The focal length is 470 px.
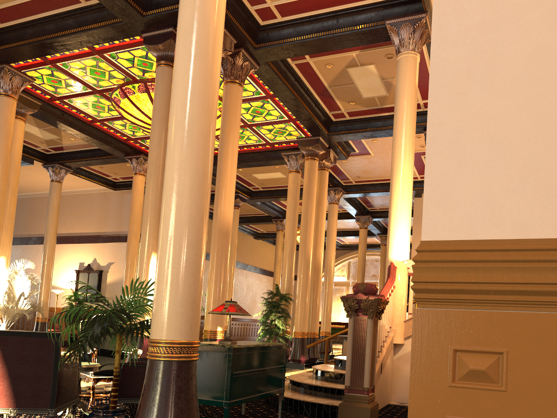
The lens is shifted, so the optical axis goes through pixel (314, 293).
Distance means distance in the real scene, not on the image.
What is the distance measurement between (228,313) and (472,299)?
3.44 meters

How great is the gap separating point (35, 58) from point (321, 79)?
228 inches

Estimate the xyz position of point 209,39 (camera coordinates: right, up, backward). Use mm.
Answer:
(-825, 1901, -3543)

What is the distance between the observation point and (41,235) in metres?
20.4

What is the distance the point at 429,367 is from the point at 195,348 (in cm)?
244

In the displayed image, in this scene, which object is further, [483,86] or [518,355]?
[483,86]

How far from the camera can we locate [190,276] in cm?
342

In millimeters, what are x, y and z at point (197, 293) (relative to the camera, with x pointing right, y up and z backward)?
(-870, 2, -3471)

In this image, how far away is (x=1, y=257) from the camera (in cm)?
1029

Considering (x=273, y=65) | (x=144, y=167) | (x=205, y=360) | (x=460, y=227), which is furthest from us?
(x=144, y=167)

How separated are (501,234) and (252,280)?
85.4ft

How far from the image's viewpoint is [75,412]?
4508mm

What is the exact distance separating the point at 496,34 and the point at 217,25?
2857 millimetres

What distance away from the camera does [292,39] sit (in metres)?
8.11

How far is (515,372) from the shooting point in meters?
1.28

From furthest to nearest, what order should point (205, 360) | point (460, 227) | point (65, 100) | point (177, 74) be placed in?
point (65, 100), point (205, 360), point (177, 74), point (460, 227)

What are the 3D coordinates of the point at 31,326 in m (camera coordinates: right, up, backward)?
(-12.09, -1.40, -20.12)

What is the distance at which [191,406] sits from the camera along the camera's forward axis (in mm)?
3397

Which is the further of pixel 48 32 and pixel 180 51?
pixel 48 32

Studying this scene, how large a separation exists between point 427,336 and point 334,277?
28.4 meters

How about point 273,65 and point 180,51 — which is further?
point 273,65

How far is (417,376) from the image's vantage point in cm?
137

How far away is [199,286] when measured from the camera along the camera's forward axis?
350 centimetres
